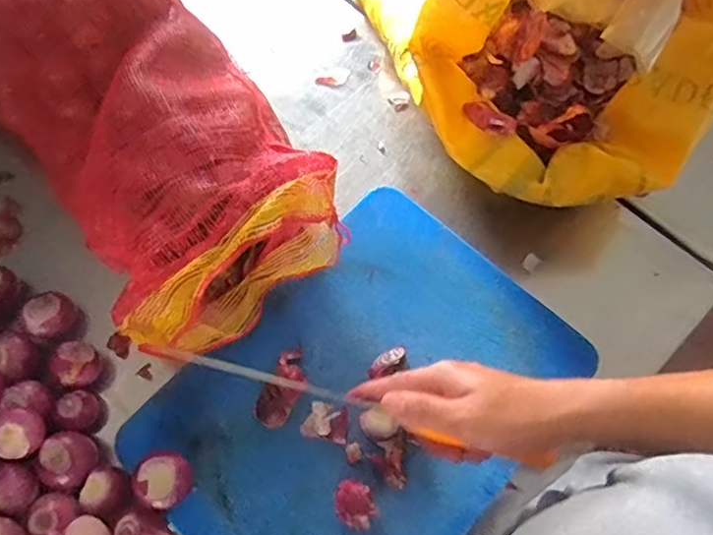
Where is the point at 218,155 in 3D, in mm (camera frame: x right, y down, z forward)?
(-124, -100, 525)

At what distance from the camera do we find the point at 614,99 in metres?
0.552

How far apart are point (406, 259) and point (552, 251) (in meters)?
0.163

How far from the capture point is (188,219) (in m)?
0.510

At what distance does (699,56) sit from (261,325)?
47.8 cm

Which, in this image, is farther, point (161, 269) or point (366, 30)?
point (366, 30)

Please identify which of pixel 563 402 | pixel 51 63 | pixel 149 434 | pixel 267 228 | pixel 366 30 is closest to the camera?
pixel 563 402

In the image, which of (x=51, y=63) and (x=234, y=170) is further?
(x=51, y=63)

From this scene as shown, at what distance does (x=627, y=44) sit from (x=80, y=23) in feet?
1.769

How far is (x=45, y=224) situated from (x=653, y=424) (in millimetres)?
632

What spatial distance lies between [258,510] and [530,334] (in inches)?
12.26

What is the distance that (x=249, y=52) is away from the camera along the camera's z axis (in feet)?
2.448

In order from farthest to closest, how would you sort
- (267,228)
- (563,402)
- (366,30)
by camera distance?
1. (366,30)
2. (267,228)
3. (563,402)

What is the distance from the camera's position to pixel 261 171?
0.527 meters

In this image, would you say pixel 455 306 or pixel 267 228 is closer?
pixel 267 228

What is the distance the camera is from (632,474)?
383 millimetres

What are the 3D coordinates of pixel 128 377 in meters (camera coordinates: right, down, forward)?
(-0.235, 0.113, 0.601)

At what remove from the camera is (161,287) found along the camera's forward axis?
1.750 ft

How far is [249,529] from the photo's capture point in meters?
0.527

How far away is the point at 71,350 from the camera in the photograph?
1.870 ft

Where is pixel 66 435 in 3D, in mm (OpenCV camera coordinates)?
(-271, 157, 544)

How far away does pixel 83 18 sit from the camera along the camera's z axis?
24.13 inches

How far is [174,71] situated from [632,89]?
0.445 m
